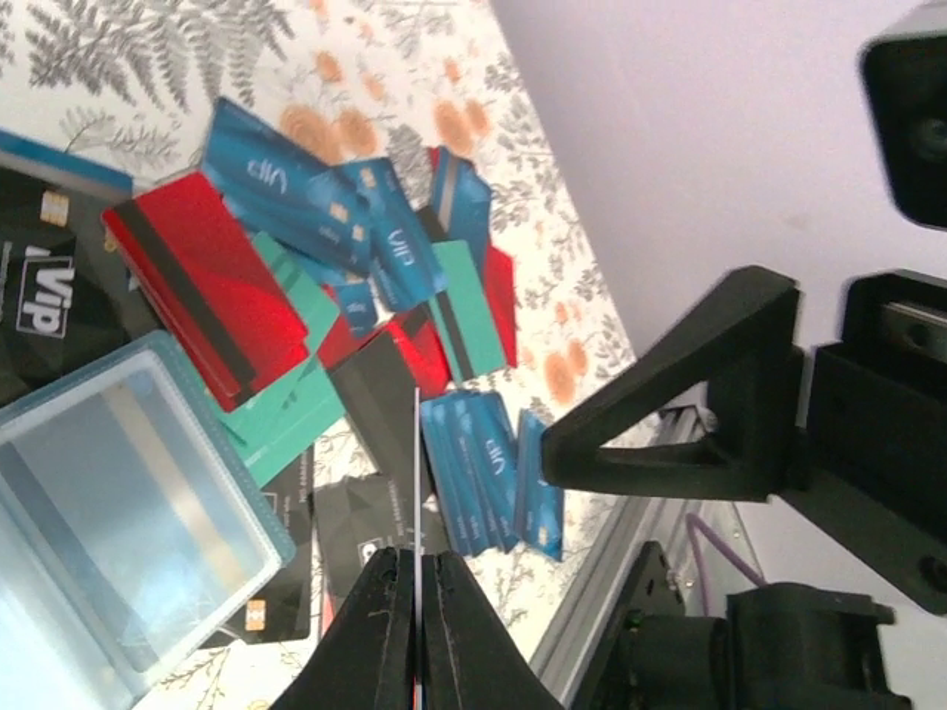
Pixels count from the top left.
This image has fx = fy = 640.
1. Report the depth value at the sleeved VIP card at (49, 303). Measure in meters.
Its depth is about 0.218 meters.
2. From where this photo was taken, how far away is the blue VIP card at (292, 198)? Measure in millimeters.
The camera is 312 millimeters from the blue VIP card at (292, 198).
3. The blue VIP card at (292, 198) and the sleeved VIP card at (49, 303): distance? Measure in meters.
Around 0.129 meters, point to point.
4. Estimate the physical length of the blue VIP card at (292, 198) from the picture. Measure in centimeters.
It comes to about 9.8 centimeters.
